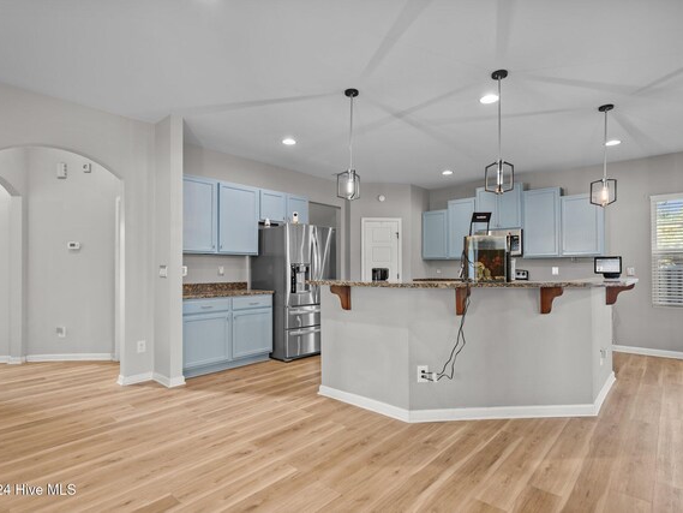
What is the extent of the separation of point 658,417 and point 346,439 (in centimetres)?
241

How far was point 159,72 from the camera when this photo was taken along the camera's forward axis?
3039 millimetres

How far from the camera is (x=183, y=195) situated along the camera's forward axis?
4.24m

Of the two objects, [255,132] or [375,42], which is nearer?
[375,42]

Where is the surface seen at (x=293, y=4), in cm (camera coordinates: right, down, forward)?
(-27, -143, 221)

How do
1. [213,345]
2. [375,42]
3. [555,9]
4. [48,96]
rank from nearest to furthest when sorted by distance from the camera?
[555,9], [375,42], [48,96], [213,345]

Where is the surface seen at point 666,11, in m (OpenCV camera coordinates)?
(1.87, -1.41, 2.19)

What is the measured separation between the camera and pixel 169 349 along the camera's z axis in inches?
150

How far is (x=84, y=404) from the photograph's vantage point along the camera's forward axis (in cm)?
336

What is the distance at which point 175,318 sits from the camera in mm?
3867

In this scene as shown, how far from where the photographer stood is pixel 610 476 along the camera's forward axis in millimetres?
2109

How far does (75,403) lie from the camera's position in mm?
3392

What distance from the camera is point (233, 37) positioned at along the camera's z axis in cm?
255

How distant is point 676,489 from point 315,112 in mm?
3738

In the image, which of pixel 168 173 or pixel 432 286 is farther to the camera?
pixel 168 173

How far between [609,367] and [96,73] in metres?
5.20

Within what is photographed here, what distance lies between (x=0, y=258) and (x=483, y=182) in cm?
689

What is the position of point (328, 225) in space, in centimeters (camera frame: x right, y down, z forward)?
(-23, -56, 693)

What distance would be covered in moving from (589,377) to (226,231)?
4.02 meters

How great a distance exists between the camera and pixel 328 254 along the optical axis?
535 centimetres

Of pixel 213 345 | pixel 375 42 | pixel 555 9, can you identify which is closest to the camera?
pixel 555 9

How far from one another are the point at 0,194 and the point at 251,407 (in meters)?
4.37

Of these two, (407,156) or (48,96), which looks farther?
(407,156)
